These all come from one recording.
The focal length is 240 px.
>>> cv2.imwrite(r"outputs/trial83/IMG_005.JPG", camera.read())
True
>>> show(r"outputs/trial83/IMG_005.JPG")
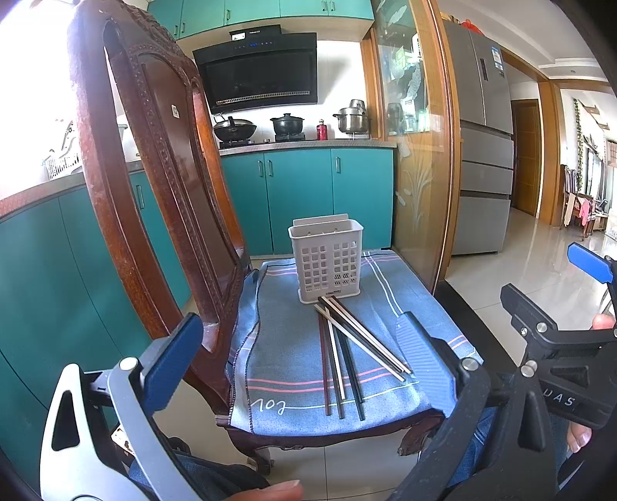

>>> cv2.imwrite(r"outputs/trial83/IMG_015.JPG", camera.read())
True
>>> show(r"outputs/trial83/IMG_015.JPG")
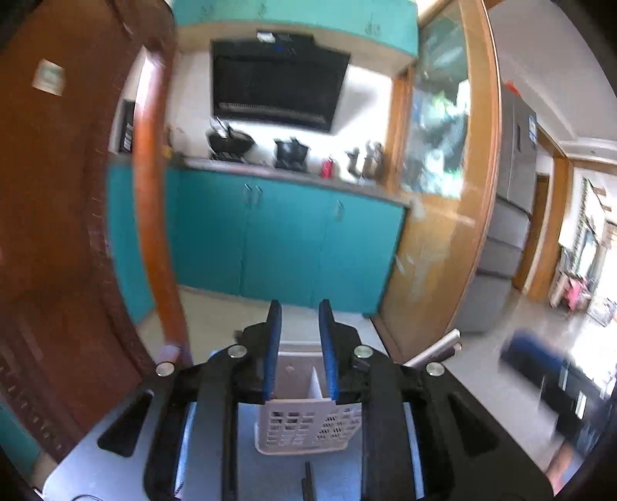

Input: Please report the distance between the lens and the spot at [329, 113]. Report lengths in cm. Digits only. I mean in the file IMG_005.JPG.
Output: 174.5
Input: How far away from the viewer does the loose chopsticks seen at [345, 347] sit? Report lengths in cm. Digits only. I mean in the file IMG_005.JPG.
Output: 37.7
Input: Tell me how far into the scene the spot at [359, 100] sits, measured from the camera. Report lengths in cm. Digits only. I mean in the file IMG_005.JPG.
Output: 157.7
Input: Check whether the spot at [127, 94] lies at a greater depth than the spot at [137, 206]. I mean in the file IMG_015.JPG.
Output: Yes
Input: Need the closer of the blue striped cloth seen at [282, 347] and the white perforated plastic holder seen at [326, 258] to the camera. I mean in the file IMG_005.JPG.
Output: blue striped cloth
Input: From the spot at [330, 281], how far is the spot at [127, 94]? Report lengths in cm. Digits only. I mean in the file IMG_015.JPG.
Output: 175.2
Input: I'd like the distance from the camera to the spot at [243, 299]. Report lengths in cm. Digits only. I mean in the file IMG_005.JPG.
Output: 53.6
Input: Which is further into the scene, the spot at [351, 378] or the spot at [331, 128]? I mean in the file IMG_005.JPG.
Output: spot at [331, 128]
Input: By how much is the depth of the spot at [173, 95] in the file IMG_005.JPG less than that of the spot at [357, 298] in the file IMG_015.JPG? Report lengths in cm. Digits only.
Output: 111.8
